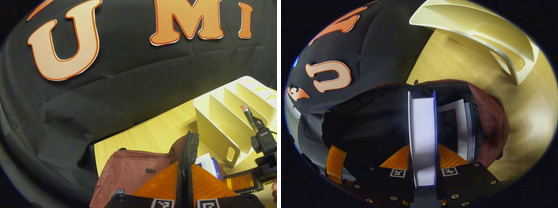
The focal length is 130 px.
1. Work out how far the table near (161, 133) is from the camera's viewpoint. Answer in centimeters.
58.3
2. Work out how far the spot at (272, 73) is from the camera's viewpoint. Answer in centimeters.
72.0
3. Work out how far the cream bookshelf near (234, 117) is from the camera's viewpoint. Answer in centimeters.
33.3
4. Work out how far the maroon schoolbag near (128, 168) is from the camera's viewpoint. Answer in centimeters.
35.9
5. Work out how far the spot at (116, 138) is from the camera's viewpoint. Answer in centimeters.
64.7
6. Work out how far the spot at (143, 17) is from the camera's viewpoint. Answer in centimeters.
34.5
